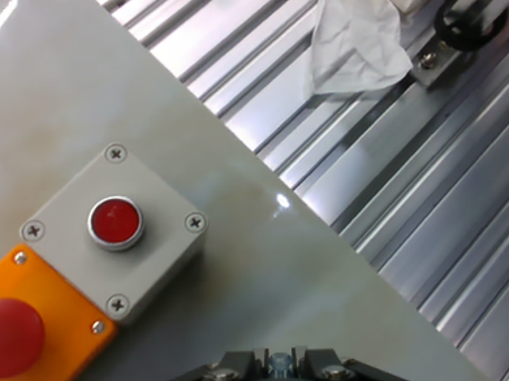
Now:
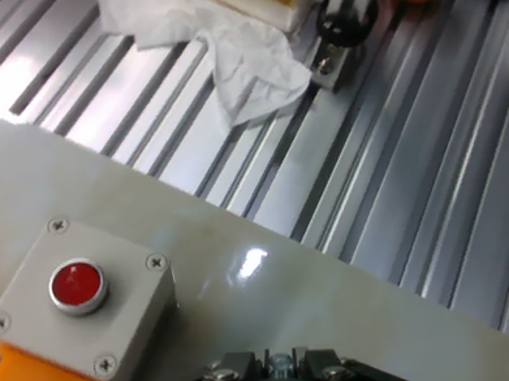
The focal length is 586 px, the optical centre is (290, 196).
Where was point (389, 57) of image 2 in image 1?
[499, 71]
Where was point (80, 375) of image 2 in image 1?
[92, 304]
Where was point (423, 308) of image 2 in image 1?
[432, 340]
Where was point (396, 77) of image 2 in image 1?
[497, 95]
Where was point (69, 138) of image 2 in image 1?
[153, 53]
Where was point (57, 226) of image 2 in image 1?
[115, 155]
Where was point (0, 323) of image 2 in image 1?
[34, 231]
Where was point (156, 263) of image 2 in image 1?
[195, 223]
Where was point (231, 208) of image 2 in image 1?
[284, 177]
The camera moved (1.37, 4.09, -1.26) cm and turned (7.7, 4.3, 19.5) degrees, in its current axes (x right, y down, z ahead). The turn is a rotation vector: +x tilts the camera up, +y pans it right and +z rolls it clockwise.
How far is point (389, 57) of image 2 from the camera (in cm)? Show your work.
Match in image 1: (499, 71)
Lens distortion: small
Corrected for the turn = (499, 71) rotated by (-7.7, -4.3, -19.5) degrees = (409, 100)
Disparity in y = 100 - 57 = 43 px
Pixels from centre = 100 - 196 = -96 px
Depth = (focal length * move down - pixels from centre * move ahead) / disparity = (586 * 4.09 - (-96) * (-1.26)) / 43 = (2396.74 - 120.96) / 43 = 2275.78 / 43 = 52.9 cm
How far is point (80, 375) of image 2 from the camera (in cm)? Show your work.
Match in image 1: (92, 304)
Lens distortion: small
Corrected for the turn = (92, 304) rotated by (-7.7, -4.3, -19.5) degrees = (98, 464)
Disparity in y = 464 - 375 = 89 px
Pixels from centre = 464 - 196 = 268 px
Depth = (focal length * move down - pixels from centre * move ahead) / disparity = (586 * 4.09 - 268 * (-1.26)) / 89 = (2396.74 - (-337.68)) / 89 = 2734.42 / 89 = 30.7 cm
